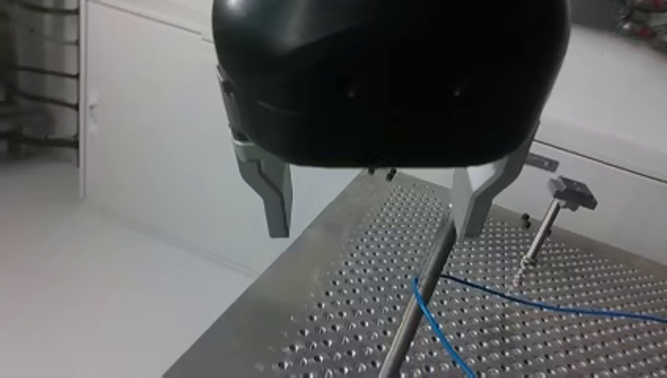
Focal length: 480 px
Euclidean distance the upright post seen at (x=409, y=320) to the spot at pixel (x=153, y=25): 129 cm.
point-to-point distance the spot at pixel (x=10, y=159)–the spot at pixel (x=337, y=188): 131 cm.
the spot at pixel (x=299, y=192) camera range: 136 cm.
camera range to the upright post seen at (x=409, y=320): 30 cm.
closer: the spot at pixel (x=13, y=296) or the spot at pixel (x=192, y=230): The spot at pixel (x=13, y=296).
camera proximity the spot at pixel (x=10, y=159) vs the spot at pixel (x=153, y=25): The spot at pixel (x=153, y=25).
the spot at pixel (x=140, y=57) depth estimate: 137 cm.
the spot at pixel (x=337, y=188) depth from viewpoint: 132 cm.
